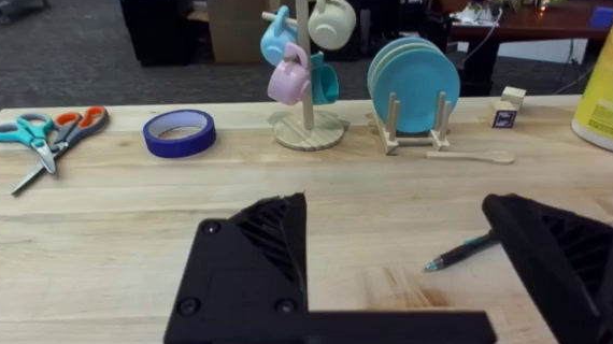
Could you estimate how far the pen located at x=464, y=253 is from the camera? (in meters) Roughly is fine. Looks like 0.37 m.
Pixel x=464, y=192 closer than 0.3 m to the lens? Nope
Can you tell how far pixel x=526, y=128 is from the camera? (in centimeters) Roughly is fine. About 58 cm.
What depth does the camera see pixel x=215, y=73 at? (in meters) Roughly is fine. Estimated at 3.10 m.
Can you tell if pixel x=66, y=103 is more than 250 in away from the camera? Nope
